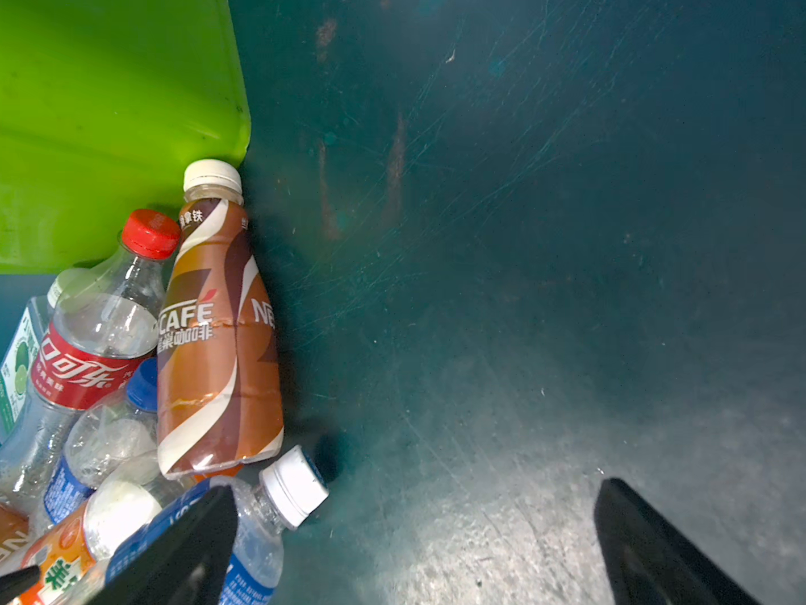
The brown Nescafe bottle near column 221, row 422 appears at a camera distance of 177mm.
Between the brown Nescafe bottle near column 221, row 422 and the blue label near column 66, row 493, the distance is 159mm.
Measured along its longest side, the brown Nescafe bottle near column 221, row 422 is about 162mm.
